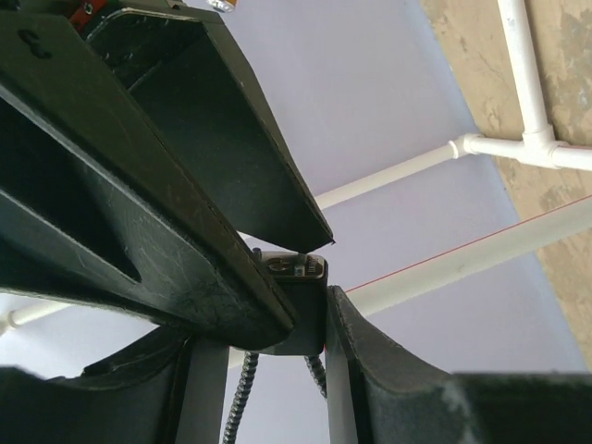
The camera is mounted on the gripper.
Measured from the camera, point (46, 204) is 7.7 cm away.
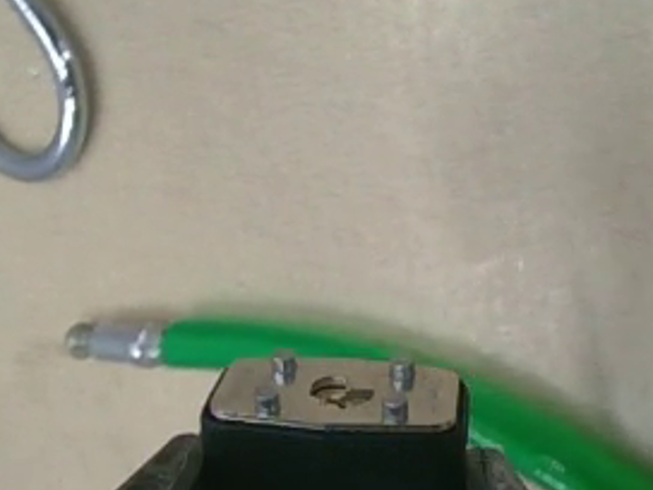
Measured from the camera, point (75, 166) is 25.7 cm away.
